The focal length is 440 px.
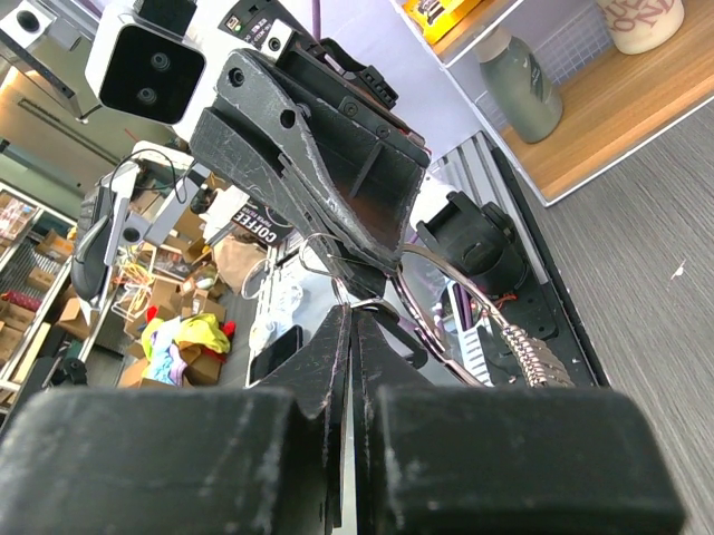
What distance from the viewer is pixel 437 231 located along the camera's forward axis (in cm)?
46.6

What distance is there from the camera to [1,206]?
3254 mm

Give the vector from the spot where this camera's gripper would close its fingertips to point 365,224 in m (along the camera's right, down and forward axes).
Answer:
(0.005, -0.033, 0.003)

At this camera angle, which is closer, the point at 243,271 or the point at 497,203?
the point at 497,203

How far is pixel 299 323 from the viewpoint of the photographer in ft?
2.689

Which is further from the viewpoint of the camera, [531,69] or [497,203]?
[497,203]

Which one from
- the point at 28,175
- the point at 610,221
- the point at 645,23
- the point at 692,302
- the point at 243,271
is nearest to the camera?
the point at 692,302

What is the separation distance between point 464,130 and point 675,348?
477mm

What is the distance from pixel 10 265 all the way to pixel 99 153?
1607 mm

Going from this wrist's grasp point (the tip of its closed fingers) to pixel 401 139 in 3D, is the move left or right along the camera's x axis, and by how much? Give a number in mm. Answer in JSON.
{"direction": "right", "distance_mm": 22}

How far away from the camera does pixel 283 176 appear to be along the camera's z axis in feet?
0.587

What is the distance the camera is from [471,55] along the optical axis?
587 millimetres

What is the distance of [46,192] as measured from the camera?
3.962 m

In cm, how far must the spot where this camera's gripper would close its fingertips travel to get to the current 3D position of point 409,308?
2.2

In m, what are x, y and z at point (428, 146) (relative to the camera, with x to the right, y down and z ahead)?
(0.122, -0.209, 0.759)

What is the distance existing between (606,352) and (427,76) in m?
0.468

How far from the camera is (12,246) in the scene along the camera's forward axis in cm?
319.6

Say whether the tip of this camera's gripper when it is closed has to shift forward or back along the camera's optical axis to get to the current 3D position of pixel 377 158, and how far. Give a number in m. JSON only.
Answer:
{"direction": "forward", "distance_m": 0.049}

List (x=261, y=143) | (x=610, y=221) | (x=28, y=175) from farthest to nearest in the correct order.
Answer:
(x=28, y=175)
(x=610, y=221)
(x=261, y=143)

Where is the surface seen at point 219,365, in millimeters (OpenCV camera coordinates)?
(-827, 582, 2584)

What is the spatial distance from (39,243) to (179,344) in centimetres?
192.1

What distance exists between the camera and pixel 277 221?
101.3cm

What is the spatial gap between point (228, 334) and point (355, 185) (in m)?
2.726

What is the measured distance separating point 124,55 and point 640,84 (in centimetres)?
58.1

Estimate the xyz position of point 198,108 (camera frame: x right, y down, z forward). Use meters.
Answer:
(-0.080, -0.079, 0.217)

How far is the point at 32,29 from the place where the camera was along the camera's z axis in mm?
550

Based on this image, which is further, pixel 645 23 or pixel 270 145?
pixel 645 23
